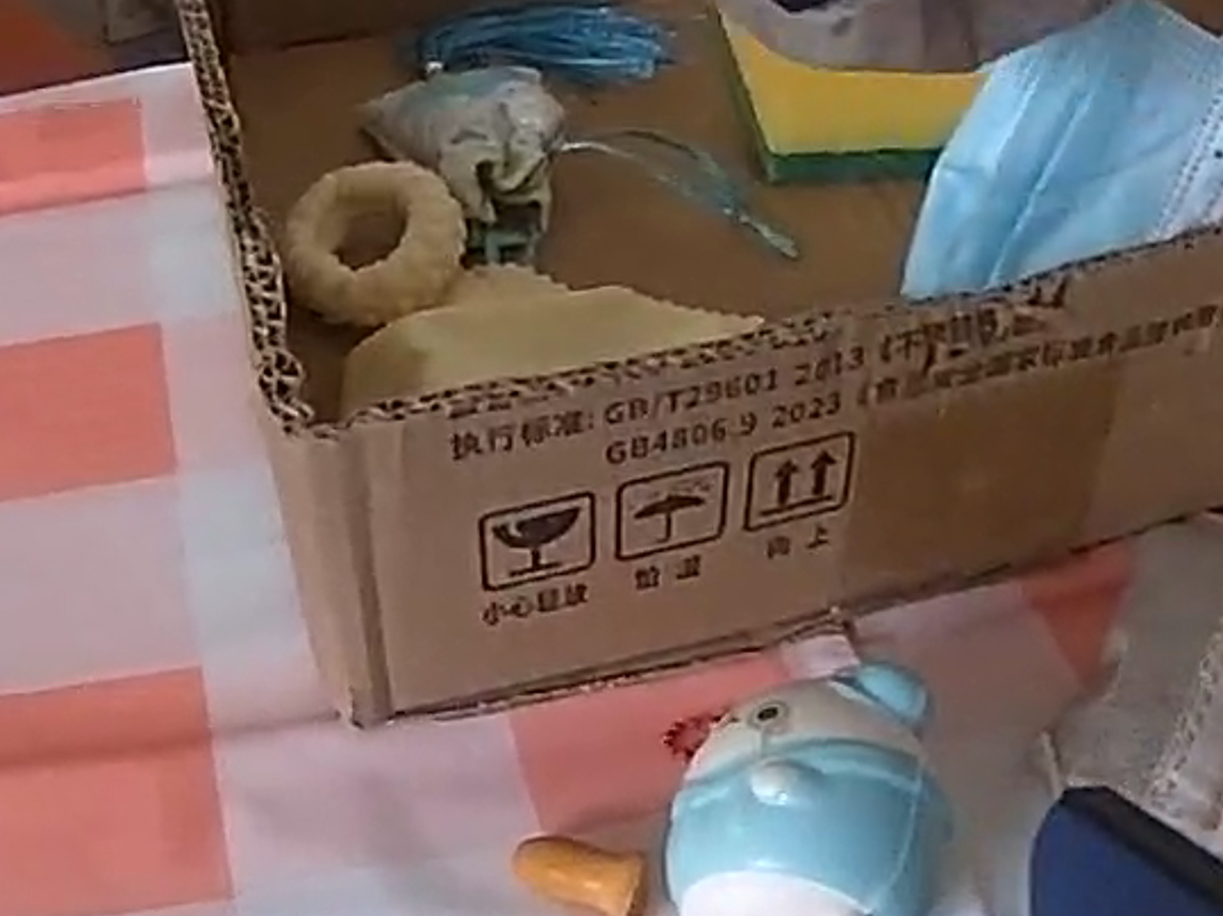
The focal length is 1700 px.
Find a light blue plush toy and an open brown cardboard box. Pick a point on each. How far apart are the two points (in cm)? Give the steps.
Light blue plush toy: at (810, 805), depth ~ 24.3 cm
Open brown cardboard box: at (864, 444), depth ~ 28.9 cm
Gap across the image ~ 5.5 cm
Depth gap = 28.9 - 24.3 = 4.6 cm
Total distance = sqrt(gap across the image**2 + depth gap**2) = sqrt(5.5**2 + 4.6**2) = 7.2 cm
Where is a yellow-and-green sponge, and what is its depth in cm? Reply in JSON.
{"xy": [844, 110], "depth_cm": 39.7}
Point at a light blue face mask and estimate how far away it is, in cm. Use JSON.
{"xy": [1090, 144], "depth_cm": 33.5}
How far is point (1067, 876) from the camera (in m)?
0.121
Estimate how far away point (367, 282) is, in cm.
35.5
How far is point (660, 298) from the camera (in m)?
0.369
